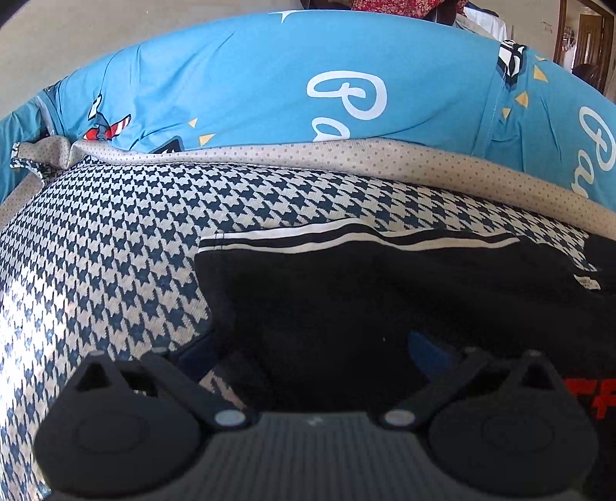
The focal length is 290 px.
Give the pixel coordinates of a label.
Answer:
[587, 283]

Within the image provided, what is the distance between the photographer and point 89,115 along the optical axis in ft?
1.074

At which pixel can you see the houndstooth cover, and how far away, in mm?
(116, 239), 230 mm

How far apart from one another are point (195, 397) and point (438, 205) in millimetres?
254

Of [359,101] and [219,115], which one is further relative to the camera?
[219,115]

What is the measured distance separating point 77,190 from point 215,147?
0.223 metres

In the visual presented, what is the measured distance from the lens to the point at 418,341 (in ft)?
0.394

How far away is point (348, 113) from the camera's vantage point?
0.854 feet

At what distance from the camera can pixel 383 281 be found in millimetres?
183

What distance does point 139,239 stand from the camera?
0.229 m

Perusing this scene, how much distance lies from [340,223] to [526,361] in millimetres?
171

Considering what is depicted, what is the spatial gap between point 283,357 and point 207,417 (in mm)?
96

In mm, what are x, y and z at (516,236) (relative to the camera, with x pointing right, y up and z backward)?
(181, 26, -209)

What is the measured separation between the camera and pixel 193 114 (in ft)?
0.957

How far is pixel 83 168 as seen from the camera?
344 millimetres

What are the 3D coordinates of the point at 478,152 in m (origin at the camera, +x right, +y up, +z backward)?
(0.176, 0.122, -0.254)

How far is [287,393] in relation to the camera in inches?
5.61

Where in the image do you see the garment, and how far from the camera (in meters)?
(347, 301), 0.167 meters

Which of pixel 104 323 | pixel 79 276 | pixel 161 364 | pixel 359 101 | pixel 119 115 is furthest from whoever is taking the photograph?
pixel 119 115

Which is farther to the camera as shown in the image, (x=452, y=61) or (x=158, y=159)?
(x=158, y=159)
